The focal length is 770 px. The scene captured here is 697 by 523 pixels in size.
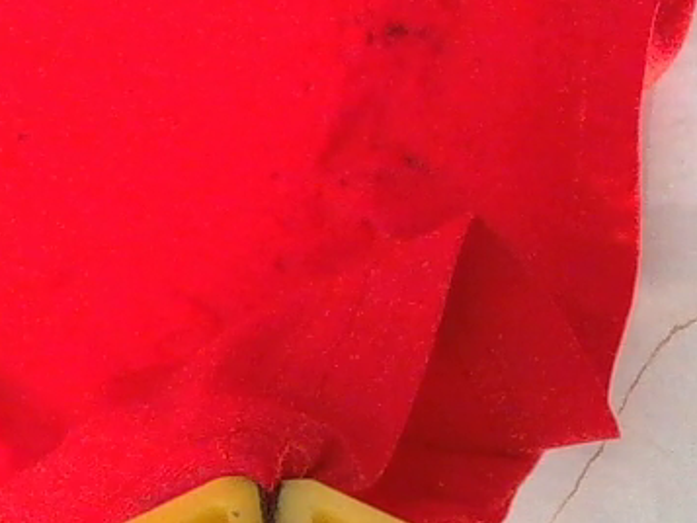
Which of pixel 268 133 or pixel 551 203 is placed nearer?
pixel 551 203

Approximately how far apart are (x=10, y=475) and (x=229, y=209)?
0.13 metres

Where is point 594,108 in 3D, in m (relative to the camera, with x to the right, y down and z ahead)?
(0.060, -0.038, 0.196)

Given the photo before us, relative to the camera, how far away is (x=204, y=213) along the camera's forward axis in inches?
9.34

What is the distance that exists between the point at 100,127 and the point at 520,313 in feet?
0.50

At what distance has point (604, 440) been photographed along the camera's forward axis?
200 millimetres

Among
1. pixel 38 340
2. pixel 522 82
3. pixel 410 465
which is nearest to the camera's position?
pixel 410 465

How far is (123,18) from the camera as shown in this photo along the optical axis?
0.811 ft

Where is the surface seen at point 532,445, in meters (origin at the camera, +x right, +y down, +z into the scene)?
(0.043, 0.044, 0.188)

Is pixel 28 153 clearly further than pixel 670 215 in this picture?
Yes

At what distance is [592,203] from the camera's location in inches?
7.73

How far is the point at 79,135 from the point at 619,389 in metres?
0.18

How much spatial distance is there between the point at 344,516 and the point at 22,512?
0.18 m

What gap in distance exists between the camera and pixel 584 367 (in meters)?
0.19

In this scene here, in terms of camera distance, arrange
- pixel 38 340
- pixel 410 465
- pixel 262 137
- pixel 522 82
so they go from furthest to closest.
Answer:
pixel 38 340 → pixel 262 137 → pixel 522 82 → pixel 410 465

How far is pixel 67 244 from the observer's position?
257 mm

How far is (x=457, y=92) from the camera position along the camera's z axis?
20.9 centimetres

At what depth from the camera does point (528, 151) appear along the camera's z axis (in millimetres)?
202

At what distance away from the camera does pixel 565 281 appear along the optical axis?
0.653 ft

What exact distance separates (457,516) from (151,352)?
0.11 m

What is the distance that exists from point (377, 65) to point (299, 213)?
4.8cm

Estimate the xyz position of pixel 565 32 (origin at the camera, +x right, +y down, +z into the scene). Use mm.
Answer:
(54, -58, 199)
